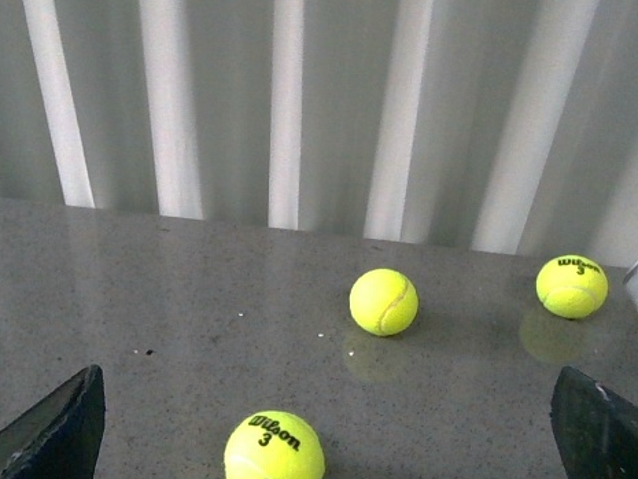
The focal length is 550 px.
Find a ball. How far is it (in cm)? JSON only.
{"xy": [276, 465], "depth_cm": 34.9}
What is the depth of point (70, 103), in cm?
71.0
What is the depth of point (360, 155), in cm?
68.8
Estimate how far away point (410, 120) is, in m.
0.647
